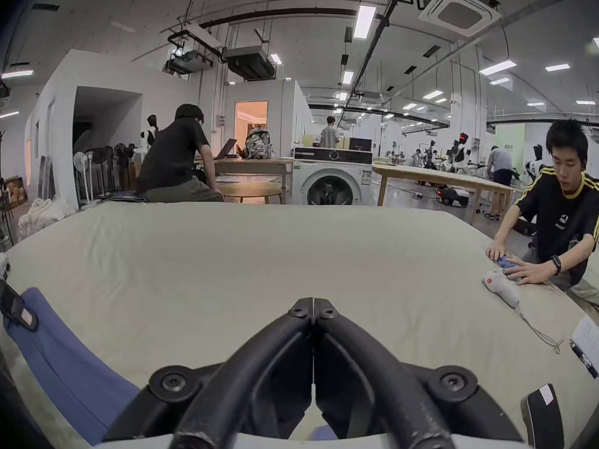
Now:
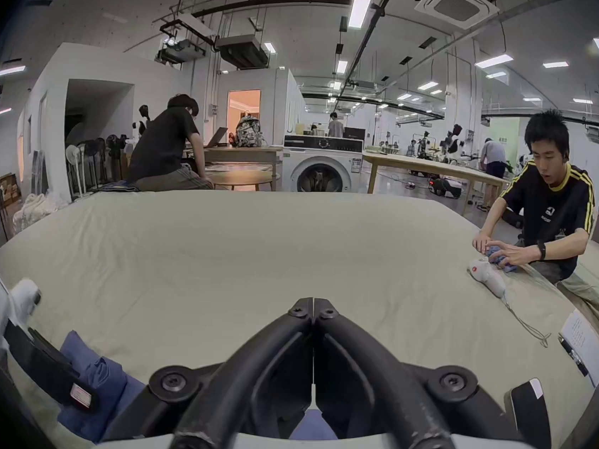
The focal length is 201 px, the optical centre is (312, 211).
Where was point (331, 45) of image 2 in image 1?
[336, 56]
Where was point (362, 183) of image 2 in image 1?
[372, 195]
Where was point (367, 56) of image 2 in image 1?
[372, 67]
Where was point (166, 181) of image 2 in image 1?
[176, 192]
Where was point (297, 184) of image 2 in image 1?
[307, 196]
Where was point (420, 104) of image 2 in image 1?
[425, 113]
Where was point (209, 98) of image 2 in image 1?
[216, 109]
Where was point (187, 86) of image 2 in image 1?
[195, 96]
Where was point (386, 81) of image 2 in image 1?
[391, 90]
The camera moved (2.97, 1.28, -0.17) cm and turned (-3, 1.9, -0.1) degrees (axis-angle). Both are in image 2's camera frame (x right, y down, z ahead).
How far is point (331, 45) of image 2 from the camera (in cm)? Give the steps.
In image 1: (336, 56)
Lens distortion: too large to triangulate
Estimated depth ≈ 619.3 cm
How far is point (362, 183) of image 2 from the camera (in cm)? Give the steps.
In image 1: (372, 195)
Lens distortion: small
Without the rotation = (372, 195) rotated by (3, -1.9, 0.1) degrees = (365, 185)
Disparity in x = 365 − 362 = 3 px, too small to triangulate
Estimated depth ≈ 154.9 cm
